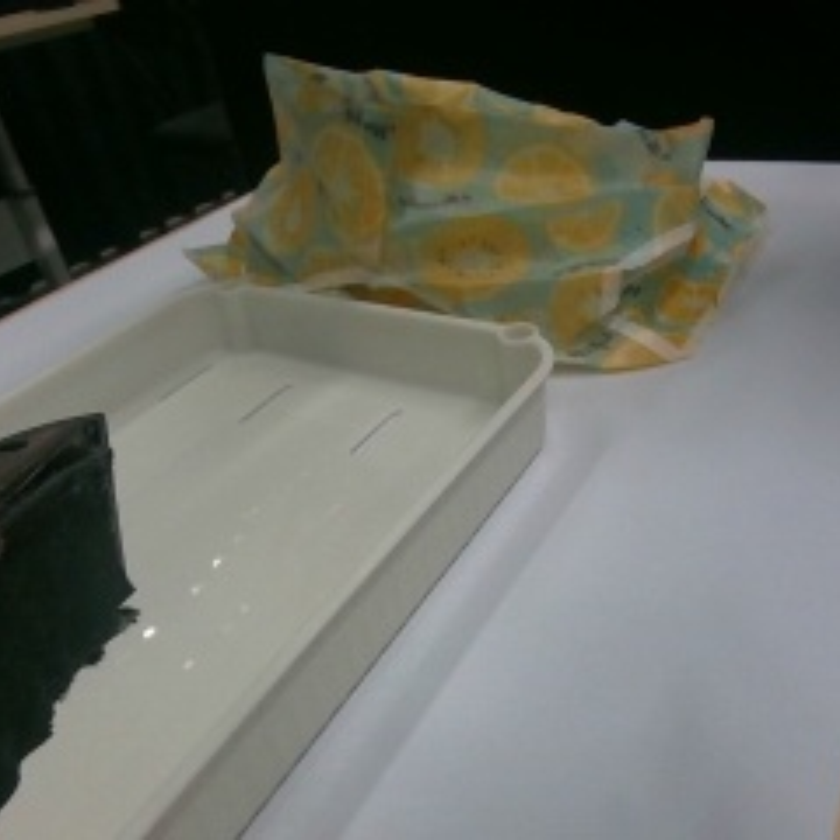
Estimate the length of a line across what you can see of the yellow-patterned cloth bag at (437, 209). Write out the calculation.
Real span ≈ 25.7 cm
Opposite edges: (261, 182), (745, 258)
Span in pixels = √((745 − 261)² + (258 − 182)²) = 490 px
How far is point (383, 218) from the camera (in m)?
0.34
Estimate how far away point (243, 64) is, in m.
1.20
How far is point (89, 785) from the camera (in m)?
0.20
